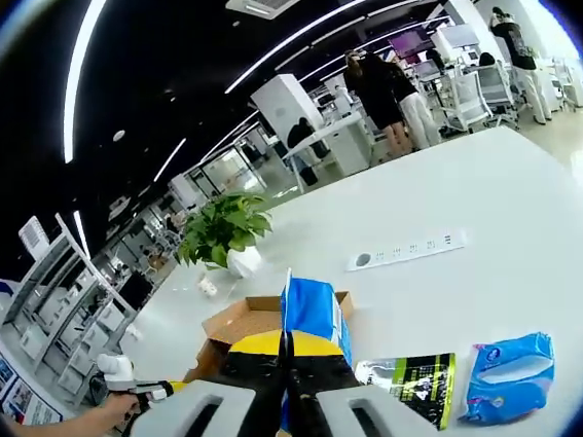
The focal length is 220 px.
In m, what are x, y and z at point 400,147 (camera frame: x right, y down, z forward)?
(1.406, -0.927, 2.456)

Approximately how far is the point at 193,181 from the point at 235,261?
18.875 feet

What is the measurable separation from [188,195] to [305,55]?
508.4 cm

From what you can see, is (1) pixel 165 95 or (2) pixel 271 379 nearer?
(2) pixel 271 379

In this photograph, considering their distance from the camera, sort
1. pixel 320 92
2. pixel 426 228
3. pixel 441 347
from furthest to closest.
pixel 320 92, pixel 426 228, pixel 441 347

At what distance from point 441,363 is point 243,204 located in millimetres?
700

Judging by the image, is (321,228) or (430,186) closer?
(430,186)

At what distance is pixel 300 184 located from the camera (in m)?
4.00

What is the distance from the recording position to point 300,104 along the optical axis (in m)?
5.09

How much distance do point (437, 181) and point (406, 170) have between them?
19.1cm

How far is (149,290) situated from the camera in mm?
2312

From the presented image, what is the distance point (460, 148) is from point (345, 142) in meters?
2.58

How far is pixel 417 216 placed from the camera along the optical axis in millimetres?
502

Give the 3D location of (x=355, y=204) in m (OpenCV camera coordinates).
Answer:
(0.230, -0.053, 0.762)

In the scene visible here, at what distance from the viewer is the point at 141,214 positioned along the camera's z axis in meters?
5.30

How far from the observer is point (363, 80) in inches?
83.37

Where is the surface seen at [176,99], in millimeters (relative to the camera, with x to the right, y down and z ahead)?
(-1946, -2079, 2941)

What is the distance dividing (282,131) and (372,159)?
10.154ft

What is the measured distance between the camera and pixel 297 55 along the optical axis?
4333 millimetres

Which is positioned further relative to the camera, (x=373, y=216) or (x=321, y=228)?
(x=321, y=228)

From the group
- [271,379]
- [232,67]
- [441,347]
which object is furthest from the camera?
[232,67]

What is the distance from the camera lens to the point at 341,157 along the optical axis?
320.2cm

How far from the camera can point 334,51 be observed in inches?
193.56
